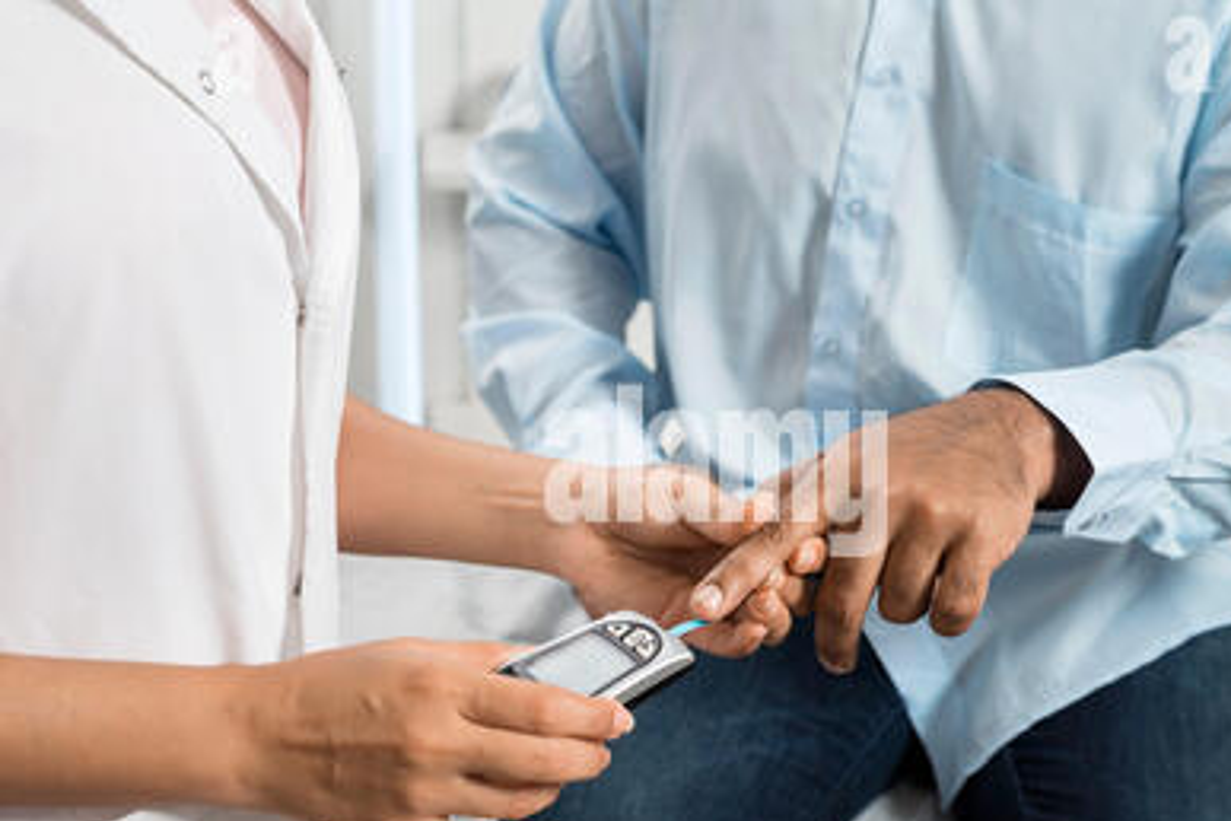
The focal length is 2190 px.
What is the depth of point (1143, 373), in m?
1.130
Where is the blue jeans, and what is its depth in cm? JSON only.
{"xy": [1025, 809], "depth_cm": 119.1}
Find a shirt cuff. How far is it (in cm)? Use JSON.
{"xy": [1108, 443], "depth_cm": 110.3}
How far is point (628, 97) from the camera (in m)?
1.382
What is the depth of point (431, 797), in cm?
91.9
